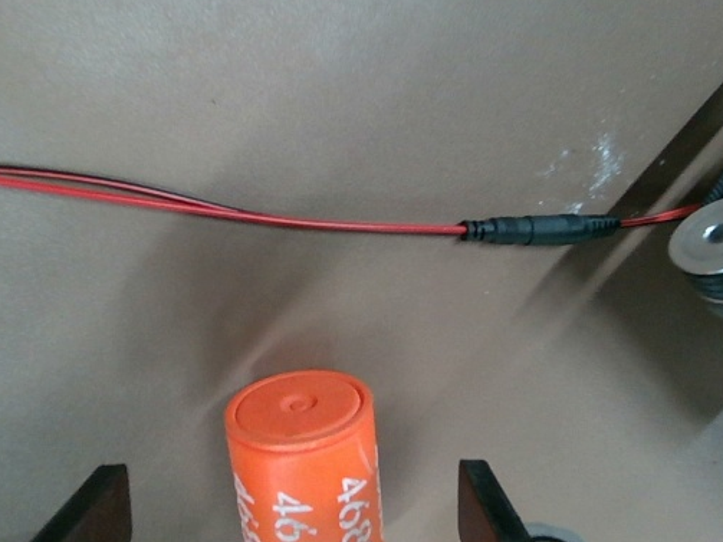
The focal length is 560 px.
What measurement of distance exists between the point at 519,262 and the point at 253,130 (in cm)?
10.6

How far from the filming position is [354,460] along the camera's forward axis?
157 mm

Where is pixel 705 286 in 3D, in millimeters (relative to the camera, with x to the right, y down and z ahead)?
(93, 4, 156)

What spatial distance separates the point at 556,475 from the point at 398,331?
101mm

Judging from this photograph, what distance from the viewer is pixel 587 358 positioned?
226 mm

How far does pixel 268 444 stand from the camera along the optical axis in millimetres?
150

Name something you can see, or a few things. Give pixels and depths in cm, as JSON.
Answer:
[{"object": "orange cylinder", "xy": [298, 488], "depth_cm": 15.2}]

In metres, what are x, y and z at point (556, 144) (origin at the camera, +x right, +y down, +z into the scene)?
(0.068, -0.044, 0.198)

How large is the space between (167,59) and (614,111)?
0.152 metres

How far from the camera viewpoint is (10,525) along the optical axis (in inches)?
6.97

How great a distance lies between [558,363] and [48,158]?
0.192 meters

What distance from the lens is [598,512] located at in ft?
0.815

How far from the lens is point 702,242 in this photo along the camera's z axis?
15.8cm

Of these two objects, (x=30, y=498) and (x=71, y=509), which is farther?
(x=30, y=498)

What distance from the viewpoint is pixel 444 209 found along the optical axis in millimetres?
192

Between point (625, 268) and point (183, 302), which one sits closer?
point (183, 302)

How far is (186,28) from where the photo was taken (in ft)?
0.512

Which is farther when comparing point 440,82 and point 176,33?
point 440,82
